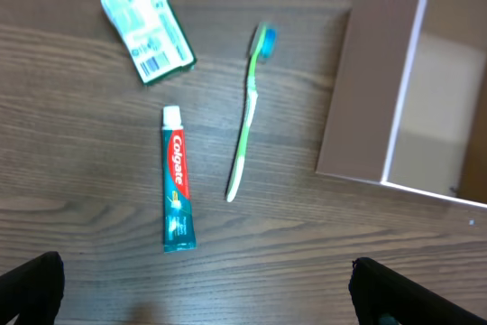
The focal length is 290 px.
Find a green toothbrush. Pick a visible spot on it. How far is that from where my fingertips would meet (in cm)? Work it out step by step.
Where the fingertips would meet: at (206, 267), depth ≈ 9.5 cm
Green toothbrush: at (246, 114), depth ≈ 30.6 cm
Forward = object depth - fingertip depth = 30.6 - 9.5 = 21.1 cm
Right of the fingertips ≈ 4.0 cm
Down from the fingertips ≈ -8.5 cm
Straight-line distance = sqrt(forward^2 + right^2 + down^2) = sqrt(21.1^2 + 4.0^2 + (-8.5)^2) = 23.1 cm
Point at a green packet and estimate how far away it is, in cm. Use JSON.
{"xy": [148, 36], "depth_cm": 26.8}
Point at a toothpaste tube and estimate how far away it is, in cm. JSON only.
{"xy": [175, 181], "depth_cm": 28.6}
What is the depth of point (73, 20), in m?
0.28
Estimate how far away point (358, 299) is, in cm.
9.1
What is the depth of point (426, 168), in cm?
34.3
